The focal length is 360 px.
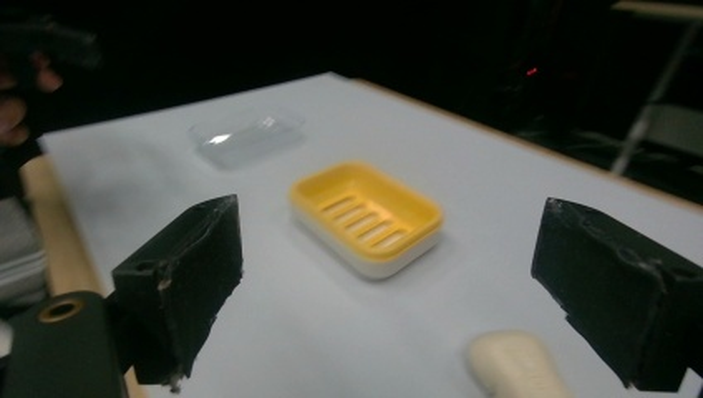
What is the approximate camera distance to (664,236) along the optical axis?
1.165 feet

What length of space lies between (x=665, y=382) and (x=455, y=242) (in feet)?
0.917

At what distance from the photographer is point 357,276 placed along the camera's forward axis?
0.993 ft

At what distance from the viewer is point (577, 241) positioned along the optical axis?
7.3cm

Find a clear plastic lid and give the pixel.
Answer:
(244, 131)

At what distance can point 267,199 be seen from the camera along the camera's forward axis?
1.281 feet

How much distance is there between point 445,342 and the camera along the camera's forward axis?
9.99 inches

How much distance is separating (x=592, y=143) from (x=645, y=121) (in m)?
0.331

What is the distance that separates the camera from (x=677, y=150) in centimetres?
175.6

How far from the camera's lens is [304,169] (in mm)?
443

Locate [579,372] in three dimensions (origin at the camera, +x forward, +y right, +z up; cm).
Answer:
(23.8, 15.2, -11.6)

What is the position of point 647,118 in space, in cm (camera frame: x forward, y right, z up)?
(148.0, 122.8, 33.1)

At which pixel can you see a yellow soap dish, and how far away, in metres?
(367, 216), 0.352 metres

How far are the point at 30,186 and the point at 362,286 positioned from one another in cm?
39.1

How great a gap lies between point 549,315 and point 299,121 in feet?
1.372

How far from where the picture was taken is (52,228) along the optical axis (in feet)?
1.126

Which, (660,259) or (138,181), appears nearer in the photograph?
(660,259)

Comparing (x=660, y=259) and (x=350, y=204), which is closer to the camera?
(x=660, y=259)
